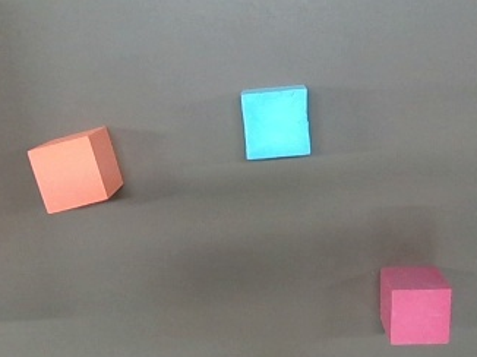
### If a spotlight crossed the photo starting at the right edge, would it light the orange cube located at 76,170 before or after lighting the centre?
after

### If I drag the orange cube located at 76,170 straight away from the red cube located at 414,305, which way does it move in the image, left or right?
left

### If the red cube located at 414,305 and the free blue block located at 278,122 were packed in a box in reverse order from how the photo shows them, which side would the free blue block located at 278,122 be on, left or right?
right

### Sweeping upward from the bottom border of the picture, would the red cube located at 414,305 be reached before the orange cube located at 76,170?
yes

